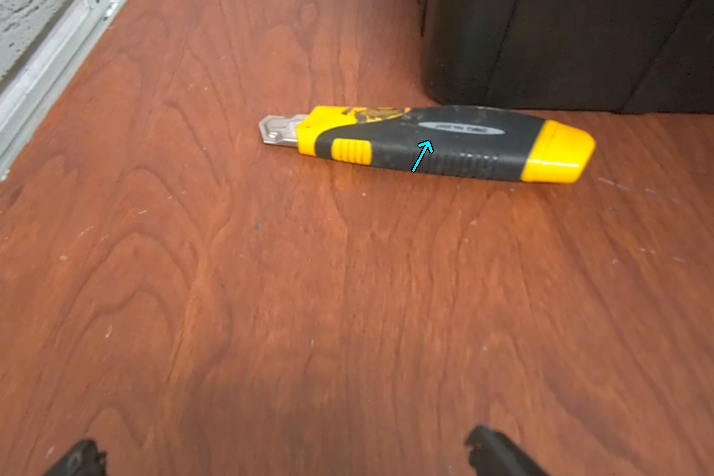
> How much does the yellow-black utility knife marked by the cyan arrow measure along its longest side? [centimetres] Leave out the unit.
13.3
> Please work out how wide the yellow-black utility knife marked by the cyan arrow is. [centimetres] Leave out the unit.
3.4
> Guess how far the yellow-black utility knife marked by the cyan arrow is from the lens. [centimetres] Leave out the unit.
20.2
